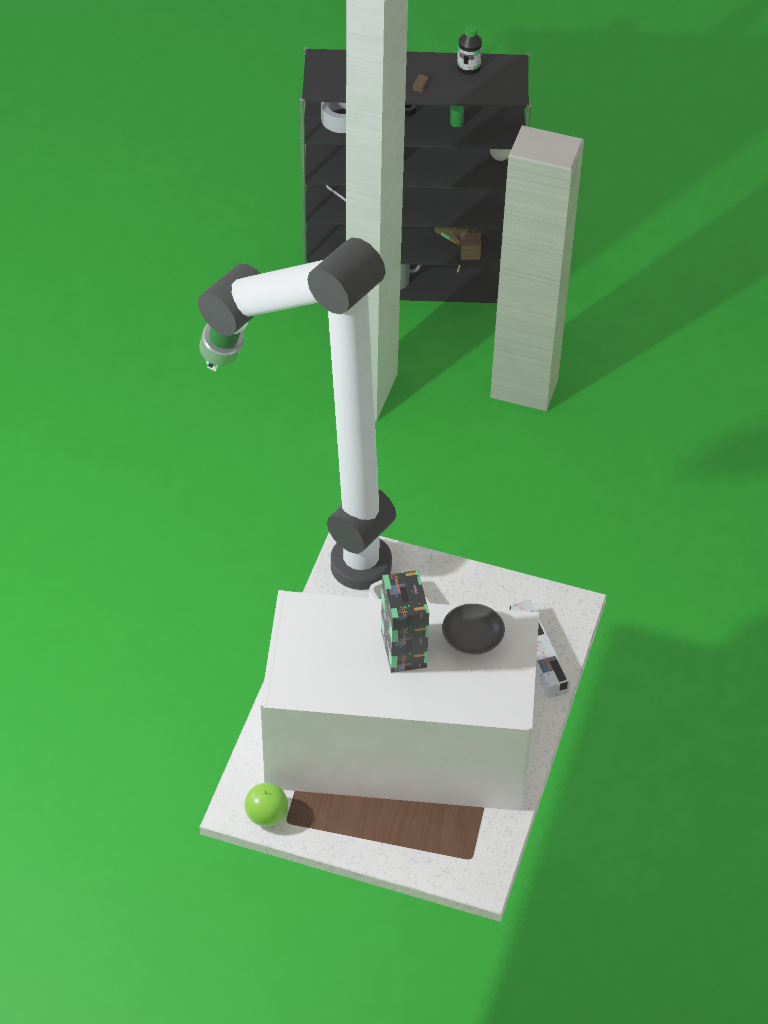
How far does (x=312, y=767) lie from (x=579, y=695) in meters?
1.25

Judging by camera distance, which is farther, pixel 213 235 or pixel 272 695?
pixel 213 235

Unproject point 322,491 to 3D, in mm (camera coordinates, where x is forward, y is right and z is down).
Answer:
(5583, -153, -51)

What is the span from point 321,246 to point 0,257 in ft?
2.93

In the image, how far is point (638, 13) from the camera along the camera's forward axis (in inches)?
268.41

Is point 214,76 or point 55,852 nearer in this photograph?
point 55,852

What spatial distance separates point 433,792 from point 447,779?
2.10 inches

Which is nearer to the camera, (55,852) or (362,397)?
(362,397)

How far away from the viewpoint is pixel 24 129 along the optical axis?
643.6cm

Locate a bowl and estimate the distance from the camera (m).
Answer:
(473, 628), 4.070 m

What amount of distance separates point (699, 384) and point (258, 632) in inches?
54.57

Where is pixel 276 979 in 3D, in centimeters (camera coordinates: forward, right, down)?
(472.1, -22.7, 98.6)

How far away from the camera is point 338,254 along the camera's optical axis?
12.728ft

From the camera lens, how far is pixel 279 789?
408.5cm

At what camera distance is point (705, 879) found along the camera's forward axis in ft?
16.04

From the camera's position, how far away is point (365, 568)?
14.594 ft

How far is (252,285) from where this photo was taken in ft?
13.29

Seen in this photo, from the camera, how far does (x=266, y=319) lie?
596.3 cm
